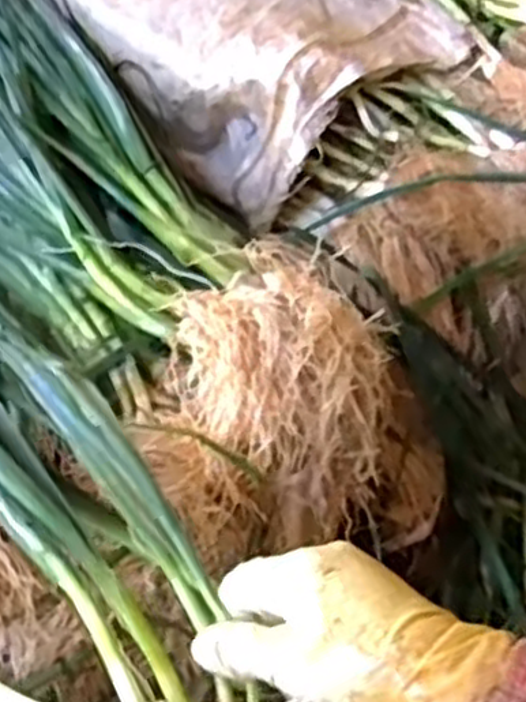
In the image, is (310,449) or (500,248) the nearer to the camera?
(310,449)

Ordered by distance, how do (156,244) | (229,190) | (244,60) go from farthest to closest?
1. (229,190)
2. (244,60)
3. (156,244)

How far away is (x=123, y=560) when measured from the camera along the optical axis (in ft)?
1.76

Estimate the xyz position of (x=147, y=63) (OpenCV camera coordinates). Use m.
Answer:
(-0.088, -0.218, 0.696)

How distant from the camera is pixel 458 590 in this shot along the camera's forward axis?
2.692 ft

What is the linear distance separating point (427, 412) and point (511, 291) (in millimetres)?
120

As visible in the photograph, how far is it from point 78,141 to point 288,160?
152mm

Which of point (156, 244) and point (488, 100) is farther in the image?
point (488, 100)

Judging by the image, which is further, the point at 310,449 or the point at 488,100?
the point at 488,100

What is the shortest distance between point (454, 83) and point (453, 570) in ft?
1.36

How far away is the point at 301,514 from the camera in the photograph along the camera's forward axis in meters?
0.56

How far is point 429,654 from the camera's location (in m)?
0.37

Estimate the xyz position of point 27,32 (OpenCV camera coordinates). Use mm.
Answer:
(-178, -241, 690)

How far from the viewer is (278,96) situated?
2.169 feet

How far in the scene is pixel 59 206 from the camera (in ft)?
1.95

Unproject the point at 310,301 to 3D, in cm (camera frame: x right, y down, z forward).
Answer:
(2.7, -2.9, 54.1)

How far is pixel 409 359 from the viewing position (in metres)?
0.67

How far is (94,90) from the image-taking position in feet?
2.14

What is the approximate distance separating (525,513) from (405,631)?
0.50 metres

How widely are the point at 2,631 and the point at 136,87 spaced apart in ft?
1.36

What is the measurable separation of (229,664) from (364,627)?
0.247 ft

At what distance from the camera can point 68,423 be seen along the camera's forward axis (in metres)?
0.49

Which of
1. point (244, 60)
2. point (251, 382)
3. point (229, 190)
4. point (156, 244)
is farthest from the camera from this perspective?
point (229, 190)
